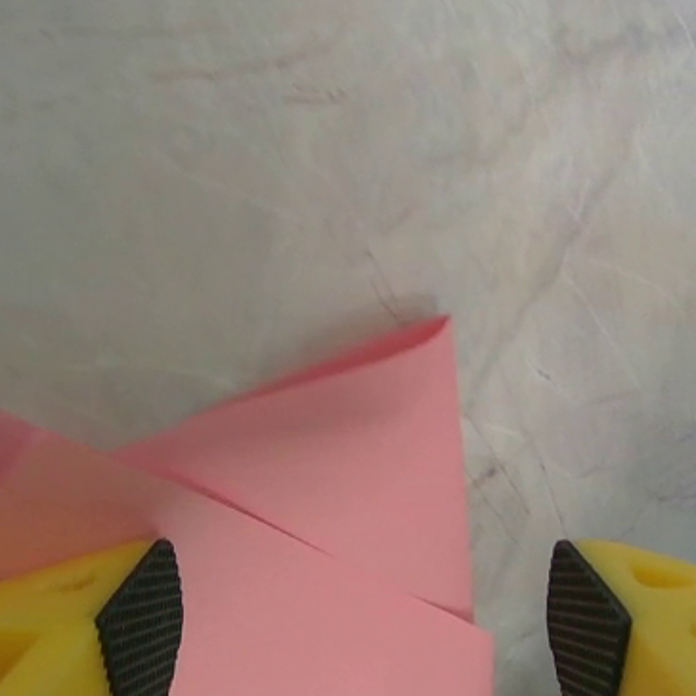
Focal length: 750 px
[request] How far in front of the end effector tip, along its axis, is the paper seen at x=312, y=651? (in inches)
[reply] 0.5
